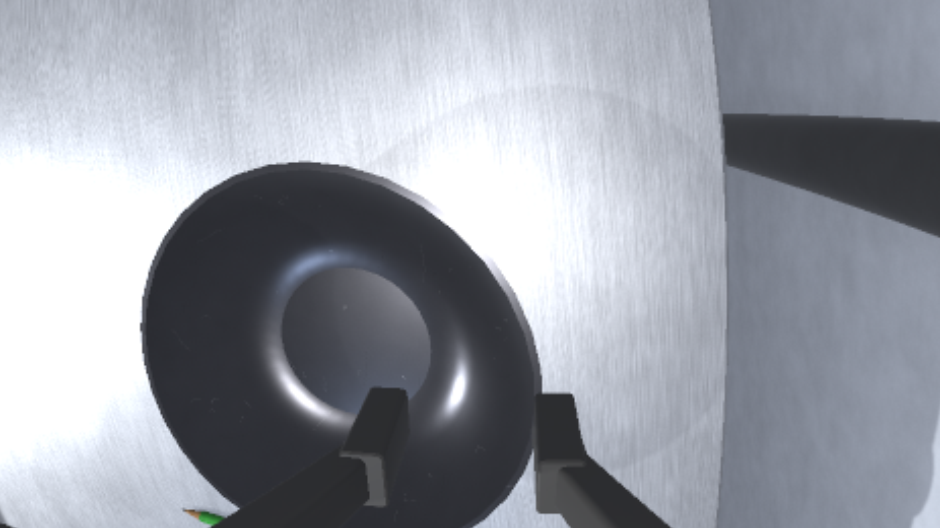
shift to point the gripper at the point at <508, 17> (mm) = 8 to the right; 114 up
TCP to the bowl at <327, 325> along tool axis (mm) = 119
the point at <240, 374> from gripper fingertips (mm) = 175
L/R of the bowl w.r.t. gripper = left
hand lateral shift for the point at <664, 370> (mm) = 82 to the right
